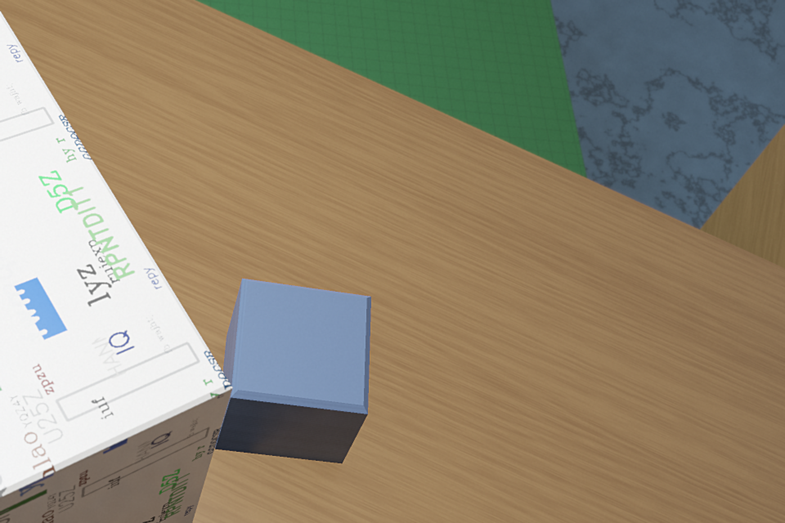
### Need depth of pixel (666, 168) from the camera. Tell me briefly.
About 82.9 inches.

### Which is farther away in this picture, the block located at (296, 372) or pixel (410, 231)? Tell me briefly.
Looks like pixel (410, 231).

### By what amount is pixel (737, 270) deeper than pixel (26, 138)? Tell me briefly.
About 5.0 inches.

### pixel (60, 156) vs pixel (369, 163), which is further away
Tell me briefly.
Pixel (369, 163).

